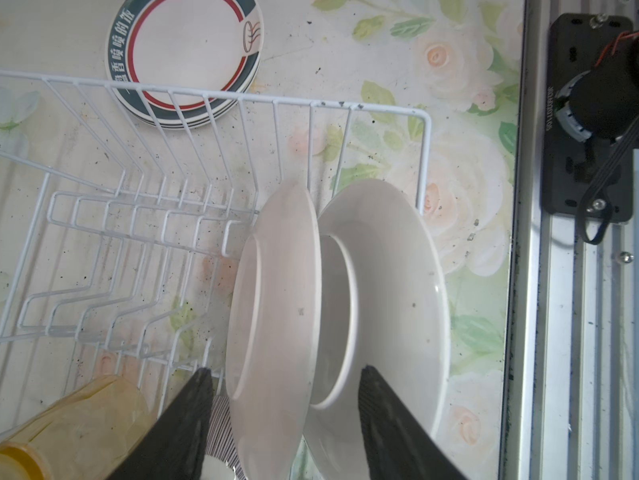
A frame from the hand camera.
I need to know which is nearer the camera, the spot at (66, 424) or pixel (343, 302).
pixel (343, 302)

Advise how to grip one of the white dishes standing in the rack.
Gently, by its rim

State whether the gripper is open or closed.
Open

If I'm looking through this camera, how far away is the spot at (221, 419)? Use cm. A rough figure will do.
21 cm

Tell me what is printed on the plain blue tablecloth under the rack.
The surface under the rack isn't plain blue; it is pale with a pattern of flowers and green leaves.

